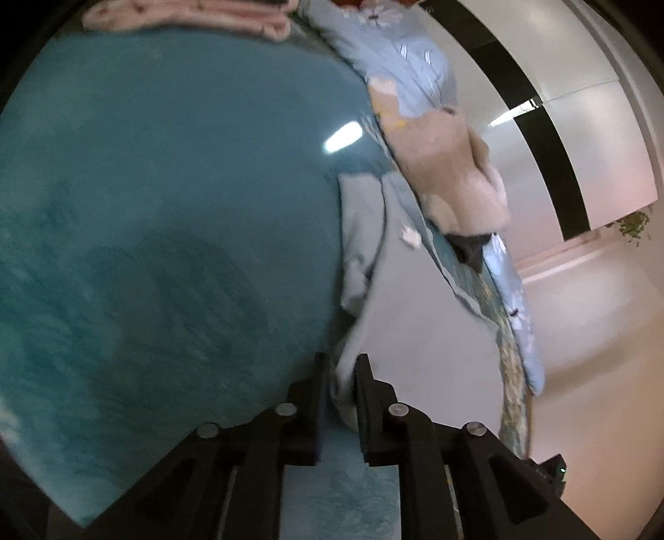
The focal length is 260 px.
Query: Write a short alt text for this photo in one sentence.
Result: A black gripper reaches toward a light grey cloth on a teal bedspread, with other folded fabrics nearby.
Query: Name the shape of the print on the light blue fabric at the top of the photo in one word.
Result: Flower
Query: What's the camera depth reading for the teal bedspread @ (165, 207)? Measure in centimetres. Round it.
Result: 9 centimetres
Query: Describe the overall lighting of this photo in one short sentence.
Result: The lighting is fairly dim, with a small bright patch of light on the teal surface.
